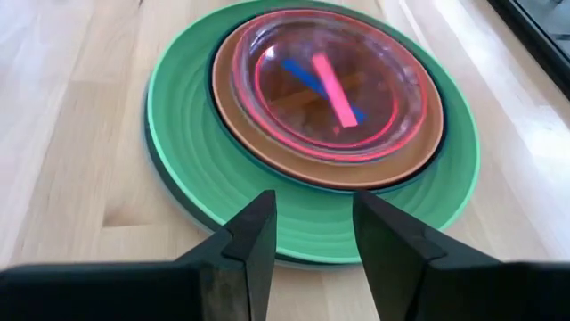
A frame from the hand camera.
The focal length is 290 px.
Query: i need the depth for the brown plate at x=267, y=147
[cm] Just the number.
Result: 19.4
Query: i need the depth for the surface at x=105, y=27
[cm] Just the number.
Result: 28.6
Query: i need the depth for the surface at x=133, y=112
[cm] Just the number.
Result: 23.8
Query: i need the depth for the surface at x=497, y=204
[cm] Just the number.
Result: 24.8
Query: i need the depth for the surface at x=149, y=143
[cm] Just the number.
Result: 19.0
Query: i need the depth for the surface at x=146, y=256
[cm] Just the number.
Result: 18.3
